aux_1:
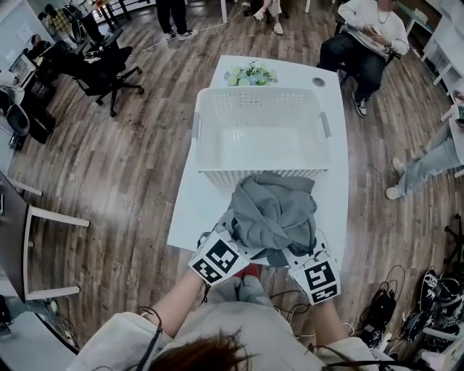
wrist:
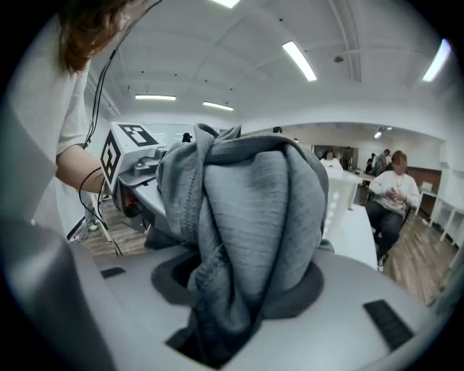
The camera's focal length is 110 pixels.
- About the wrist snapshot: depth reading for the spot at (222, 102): 4.37 m.
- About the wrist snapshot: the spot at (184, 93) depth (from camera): 3.36 m.
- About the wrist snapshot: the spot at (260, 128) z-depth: 4.37 m.
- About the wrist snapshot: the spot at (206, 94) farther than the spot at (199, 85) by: 0.60 m.
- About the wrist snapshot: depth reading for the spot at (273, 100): 3.50 m.
